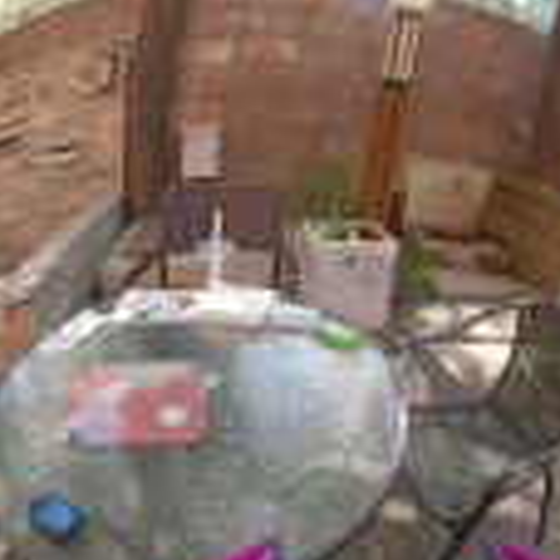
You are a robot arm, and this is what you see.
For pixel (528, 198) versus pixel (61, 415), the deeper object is pixel (528, 198).
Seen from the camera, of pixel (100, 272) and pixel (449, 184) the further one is pixel (449, 184).
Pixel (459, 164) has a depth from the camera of 3.7m.
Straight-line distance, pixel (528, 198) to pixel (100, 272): 3.4m.
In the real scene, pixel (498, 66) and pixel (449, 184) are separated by 1.4m, point to point.
